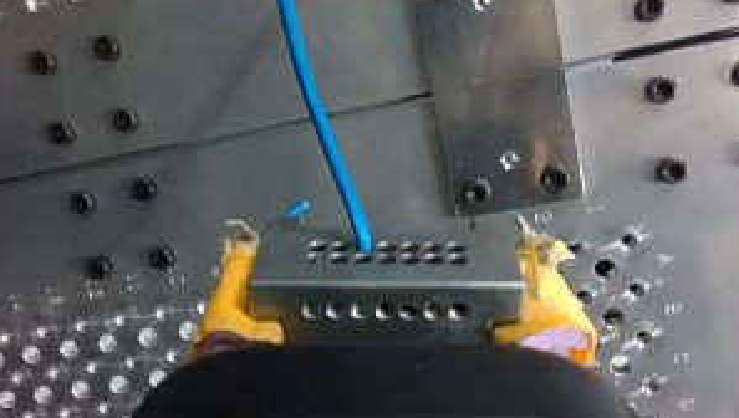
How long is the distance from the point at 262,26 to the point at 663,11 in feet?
0.50

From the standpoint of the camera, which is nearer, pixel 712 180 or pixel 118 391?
pixel 712 180

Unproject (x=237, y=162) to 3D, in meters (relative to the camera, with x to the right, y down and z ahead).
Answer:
(-0.055, -0.019, 0.315)

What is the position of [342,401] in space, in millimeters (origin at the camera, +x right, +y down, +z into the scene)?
(-3, 21, 80)

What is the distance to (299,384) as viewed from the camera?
8.3 cm

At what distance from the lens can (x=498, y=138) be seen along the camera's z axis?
0.29m

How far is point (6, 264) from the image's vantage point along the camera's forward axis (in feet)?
1.13

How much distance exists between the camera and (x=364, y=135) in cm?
30.2

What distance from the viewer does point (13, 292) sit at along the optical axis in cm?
34.7

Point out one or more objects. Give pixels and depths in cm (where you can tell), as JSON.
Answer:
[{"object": "blue cable", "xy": [312, 90]}, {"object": "connector", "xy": [381, 277], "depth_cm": 11.9}]

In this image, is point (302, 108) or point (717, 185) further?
point (302, 108)

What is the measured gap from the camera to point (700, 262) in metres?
0.28

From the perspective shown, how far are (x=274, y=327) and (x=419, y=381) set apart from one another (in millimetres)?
44

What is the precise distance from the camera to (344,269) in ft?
0.40

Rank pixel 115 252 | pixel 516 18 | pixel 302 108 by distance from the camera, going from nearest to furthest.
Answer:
1. pixel 516 18
2. pixel 302 108
3. pixel 115 252

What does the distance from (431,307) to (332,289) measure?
17 mm

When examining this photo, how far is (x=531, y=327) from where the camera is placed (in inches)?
4.61
